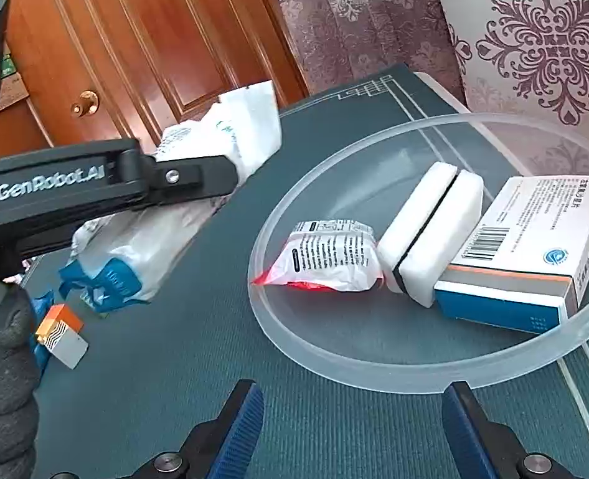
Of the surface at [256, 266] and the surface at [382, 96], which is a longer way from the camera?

the surface at [382, 96]

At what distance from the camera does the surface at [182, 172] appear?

148 mm

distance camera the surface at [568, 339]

103 mm

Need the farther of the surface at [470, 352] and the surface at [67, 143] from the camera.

the surface at [67, 143]

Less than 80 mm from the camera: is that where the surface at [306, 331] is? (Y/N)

N

